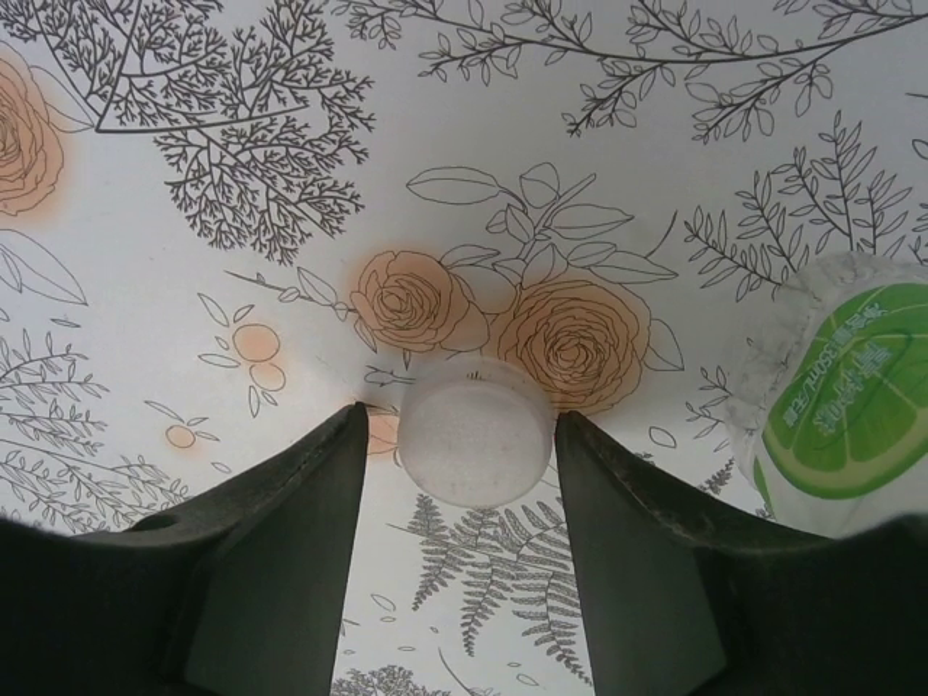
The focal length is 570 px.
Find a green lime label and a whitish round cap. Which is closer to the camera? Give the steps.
Green lime label: at (834, 413), depth ≈ 9.7 cm
Whitish round cap: at (477, 432), depth ≈ 13.9 cm
Compare the depths: 9.7 < 13.9
Answer: green lime label
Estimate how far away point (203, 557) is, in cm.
5.8
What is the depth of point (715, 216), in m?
0.124
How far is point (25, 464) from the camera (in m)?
0.175
